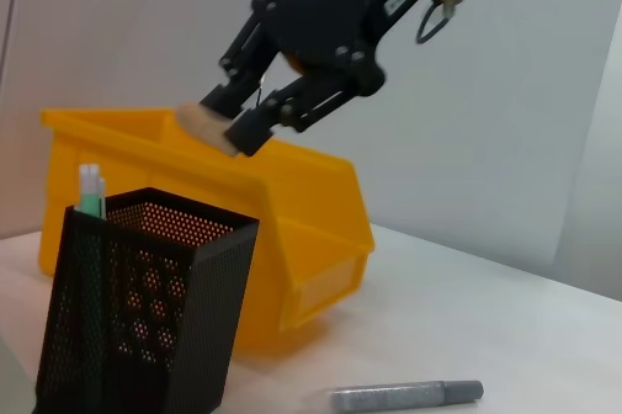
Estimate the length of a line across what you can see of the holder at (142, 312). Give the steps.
Actual size ≈ 9.8 cm
Edges: (51, 292), (235, 332)
Size in pixels = sqrt((235 - 51)^2 + (332 - 292)^2) = 188 px
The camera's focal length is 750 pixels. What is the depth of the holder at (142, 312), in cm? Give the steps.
Distance from the camera = focal length * actual size / size in pixels = 750 * 9.8 / 188 = 39.1 cm
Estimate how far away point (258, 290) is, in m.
0.474
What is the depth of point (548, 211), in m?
0.867
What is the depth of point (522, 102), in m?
0.862
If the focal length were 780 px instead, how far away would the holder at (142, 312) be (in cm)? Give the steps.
Distance from the camera = focal length * actual size / size in pixels = 780 * 9.8 / 188 = 40.7 cm
